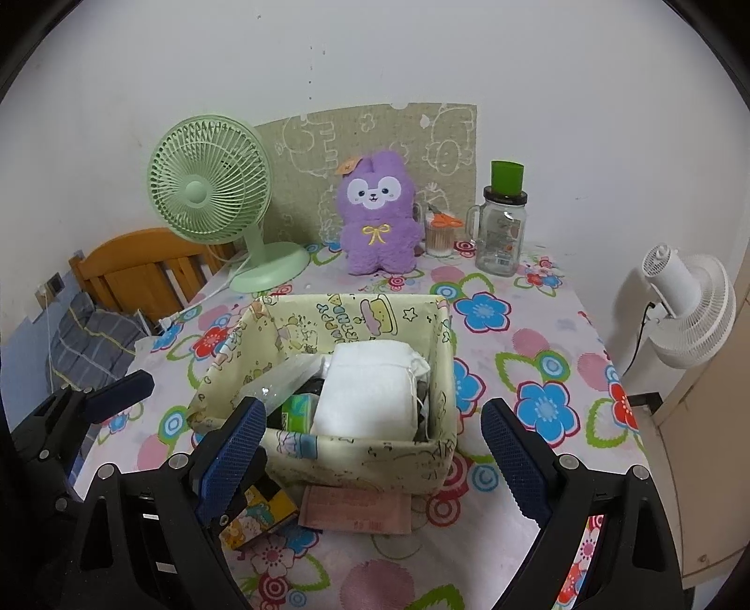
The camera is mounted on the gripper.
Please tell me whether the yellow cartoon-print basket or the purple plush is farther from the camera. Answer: the purple plush
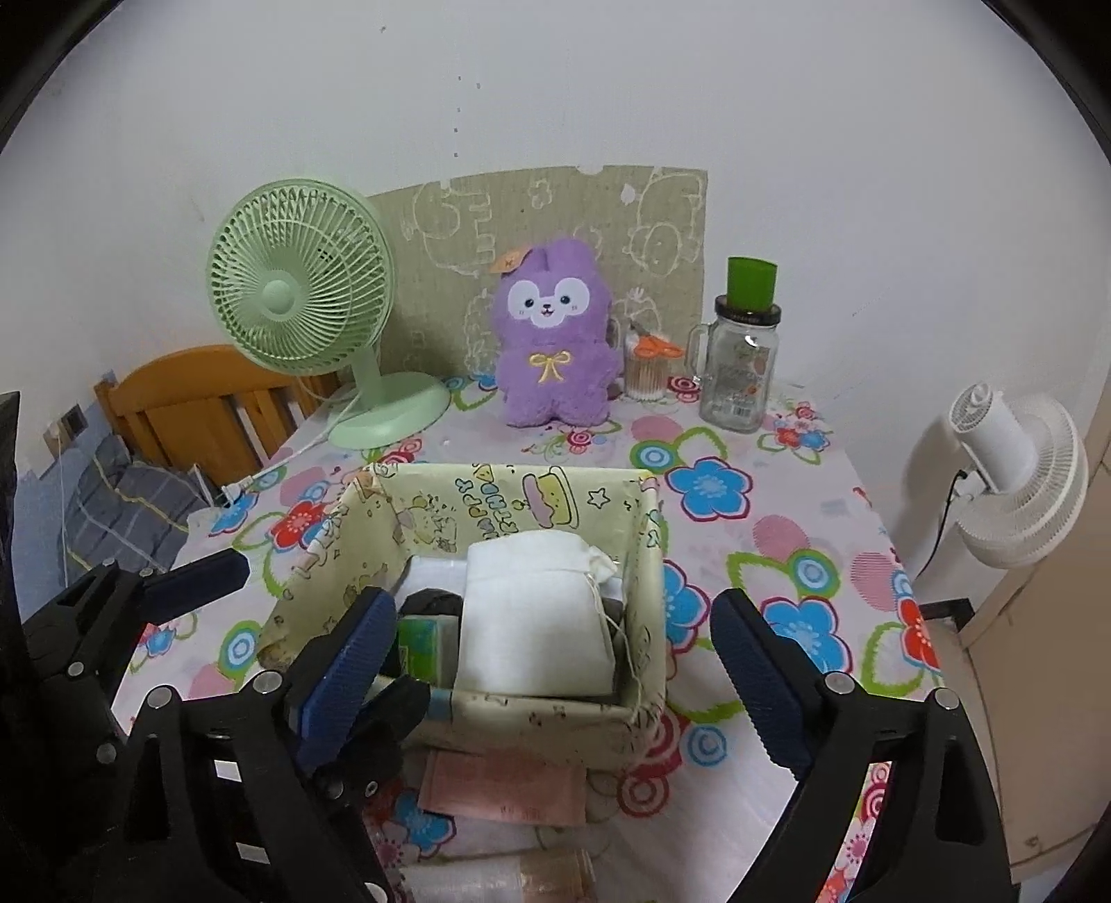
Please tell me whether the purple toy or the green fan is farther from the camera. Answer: the purple toy
